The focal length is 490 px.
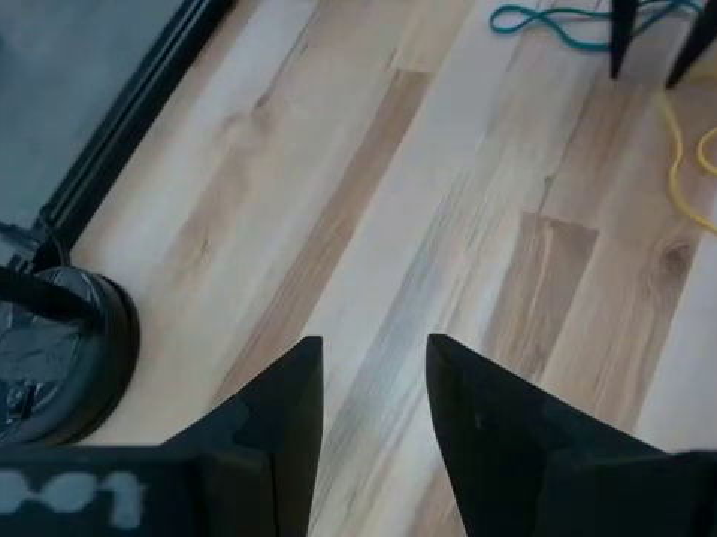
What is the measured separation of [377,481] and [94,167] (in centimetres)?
33.2

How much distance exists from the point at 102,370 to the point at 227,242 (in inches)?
4.54

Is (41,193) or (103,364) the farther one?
(41,193)

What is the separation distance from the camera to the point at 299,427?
71mm

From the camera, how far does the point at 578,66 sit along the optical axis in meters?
0.31

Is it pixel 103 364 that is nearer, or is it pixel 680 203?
pixel 680 203

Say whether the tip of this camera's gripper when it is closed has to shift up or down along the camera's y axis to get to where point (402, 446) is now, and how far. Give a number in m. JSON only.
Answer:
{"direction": "down", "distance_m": 0.071}

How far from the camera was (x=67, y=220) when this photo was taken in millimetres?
374

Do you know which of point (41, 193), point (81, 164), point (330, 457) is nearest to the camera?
point (330, 457)

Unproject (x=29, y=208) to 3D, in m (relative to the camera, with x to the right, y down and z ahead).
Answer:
(-1.297, -0.238, 1.831)

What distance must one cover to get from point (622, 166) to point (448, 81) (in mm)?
125

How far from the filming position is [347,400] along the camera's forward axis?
10.44 inches

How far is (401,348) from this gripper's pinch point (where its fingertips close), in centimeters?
16.2

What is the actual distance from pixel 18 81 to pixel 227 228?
259.0 centimetres

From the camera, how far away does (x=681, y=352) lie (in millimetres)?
229

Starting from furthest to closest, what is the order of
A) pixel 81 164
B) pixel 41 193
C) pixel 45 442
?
pixel 41 193 → pixel 81 164 → pixel 45 442

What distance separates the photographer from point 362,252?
30.0 cm

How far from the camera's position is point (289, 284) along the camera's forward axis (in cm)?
30.6

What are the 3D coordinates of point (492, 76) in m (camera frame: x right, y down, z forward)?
(0.088, -0.126, 0.324)

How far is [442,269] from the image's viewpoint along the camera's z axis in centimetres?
28.0

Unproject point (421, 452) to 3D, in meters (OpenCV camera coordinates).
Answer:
(0.032, 0.093, 0.244)

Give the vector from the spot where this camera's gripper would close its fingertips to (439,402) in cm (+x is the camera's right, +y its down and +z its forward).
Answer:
(1.1, 0.6, -1.4)

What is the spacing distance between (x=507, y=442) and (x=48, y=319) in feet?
1.11

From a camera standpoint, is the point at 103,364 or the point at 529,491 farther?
the point at 103,364

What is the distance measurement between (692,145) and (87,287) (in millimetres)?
377

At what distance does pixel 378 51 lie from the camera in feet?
1.19

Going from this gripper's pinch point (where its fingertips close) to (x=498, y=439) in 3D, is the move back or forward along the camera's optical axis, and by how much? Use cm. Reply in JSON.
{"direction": "back", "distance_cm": 3.8}
